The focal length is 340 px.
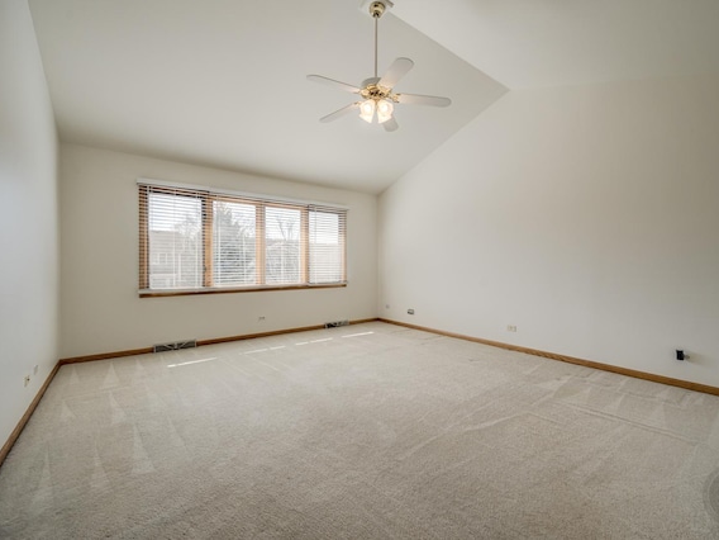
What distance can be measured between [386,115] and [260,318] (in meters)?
3.79

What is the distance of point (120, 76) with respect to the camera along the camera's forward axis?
10.8 feet

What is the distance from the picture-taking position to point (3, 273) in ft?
7.28

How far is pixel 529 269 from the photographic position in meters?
4.38

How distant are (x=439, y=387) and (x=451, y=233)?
2.82m

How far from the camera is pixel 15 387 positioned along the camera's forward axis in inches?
96.8

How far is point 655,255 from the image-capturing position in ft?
11.0

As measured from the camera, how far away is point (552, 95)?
404cm

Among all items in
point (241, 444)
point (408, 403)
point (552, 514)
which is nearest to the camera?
point (552, 514)

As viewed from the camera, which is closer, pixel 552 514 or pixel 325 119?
pixel 552 514

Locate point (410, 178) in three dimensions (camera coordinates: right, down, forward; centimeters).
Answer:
(94, -165, 612)

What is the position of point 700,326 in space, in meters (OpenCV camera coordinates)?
(3.25, 0.54, 3.08)

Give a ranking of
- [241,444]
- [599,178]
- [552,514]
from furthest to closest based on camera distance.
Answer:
[599,178], [241,444], [552,514]

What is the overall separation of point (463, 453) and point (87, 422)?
2.71 metres

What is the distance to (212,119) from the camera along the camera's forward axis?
4005mm

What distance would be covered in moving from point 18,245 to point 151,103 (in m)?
1.93

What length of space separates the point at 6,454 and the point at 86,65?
3068 millimetres

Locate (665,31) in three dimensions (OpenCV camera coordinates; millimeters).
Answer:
(2424, -1887, 2579)

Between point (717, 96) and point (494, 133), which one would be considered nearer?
point (717, 96)

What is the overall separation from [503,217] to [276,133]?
10.5 ft

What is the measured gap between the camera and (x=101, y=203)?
4286 millimetres

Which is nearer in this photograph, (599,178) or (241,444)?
(241,444)

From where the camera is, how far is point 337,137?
15.5ft
